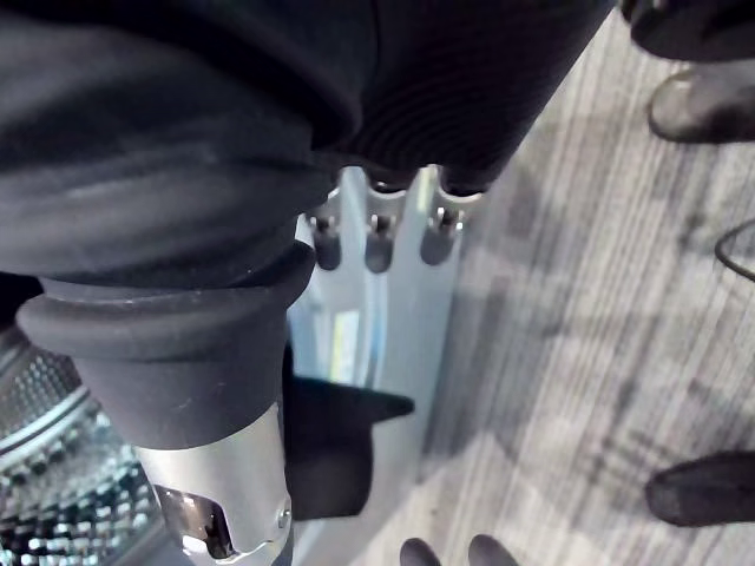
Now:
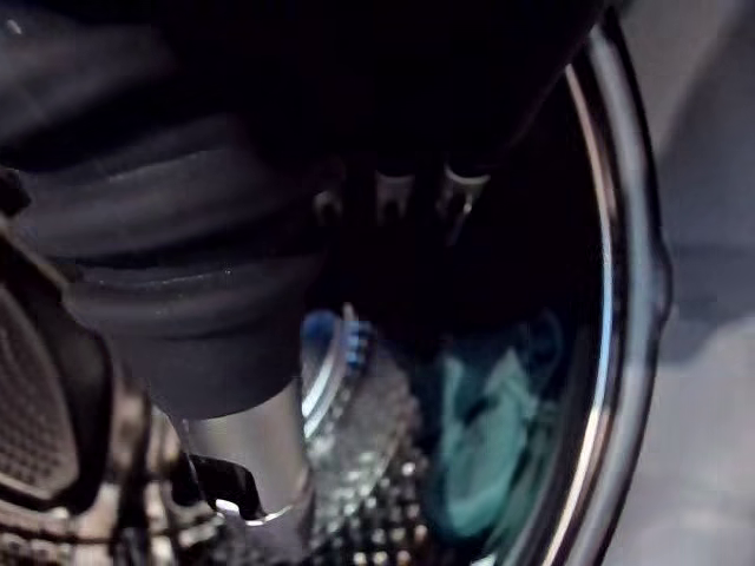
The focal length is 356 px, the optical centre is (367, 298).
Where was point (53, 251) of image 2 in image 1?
on the gripper
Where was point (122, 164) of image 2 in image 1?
on the gripper
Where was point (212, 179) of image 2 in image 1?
on the gripper
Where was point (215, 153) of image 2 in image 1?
on the gripper
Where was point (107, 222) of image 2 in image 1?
on the gripper
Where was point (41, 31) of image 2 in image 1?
on the gripper
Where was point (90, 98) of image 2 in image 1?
on the gripper
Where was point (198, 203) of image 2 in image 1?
on the gripper
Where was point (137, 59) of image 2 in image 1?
on the gripper
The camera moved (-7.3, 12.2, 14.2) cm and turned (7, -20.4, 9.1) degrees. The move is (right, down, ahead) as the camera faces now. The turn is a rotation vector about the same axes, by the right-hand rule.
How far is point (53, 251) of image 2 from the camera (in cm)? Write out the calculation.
Match in image 1: it moves with the camera, so can't triangulate
Depth by eye ≈ 5.7 cm
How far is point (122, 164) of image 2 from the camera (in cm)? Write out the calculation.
Match in image 1: it moves with the camera, so can't triangulate
Depth by eye ≈ 4.9 cm
